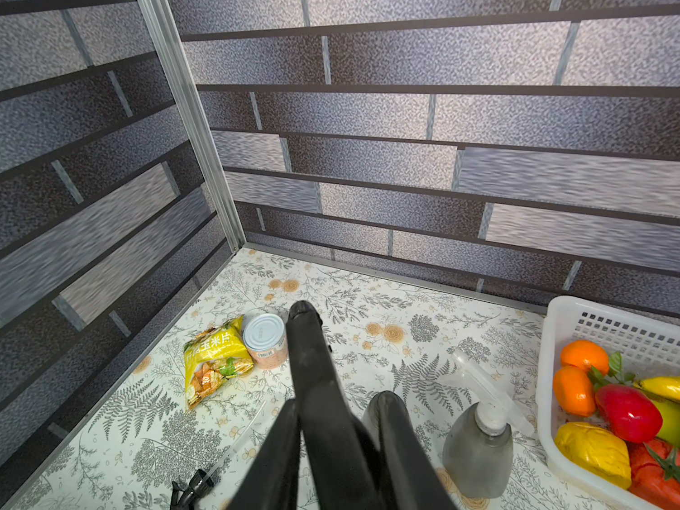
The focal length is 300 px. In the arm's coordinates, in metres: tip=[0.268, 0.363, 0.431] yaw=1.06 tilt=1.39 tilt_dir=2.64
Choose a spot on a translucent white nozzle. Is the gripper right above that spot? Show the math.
Translucent white nozzle: at (490, 415)
Where the gripper would land: (338, 414)
Offset right in the image ≈ 0.138 m
Offset up in the image ≈ 0.109 m
Image right, in the arm's axes = (cos(yaw), sin(yaw)) = (cos(1.06), sin(1.06)) = (0.489, 0.872)
Image up, in the arm's axes = (-sin(yaw), cos(yaw)) = (-0.872, 0.489)
Move = offset right · image right + offset up · image up = 0.138 · (0.489, 0.872) + 0.109 · (-0.872, 0.489) = (-0.028, 0.174) m
Goal = tip + move = (0.268, 0.363) + (-0.028, 0.174) = (0.240, 0.537) m
Distance to move = √((-0.028)² + 0.174²) = 0.176 m
Lined up (within 0.02 m)? 0.176 ≥ 0.02, so no
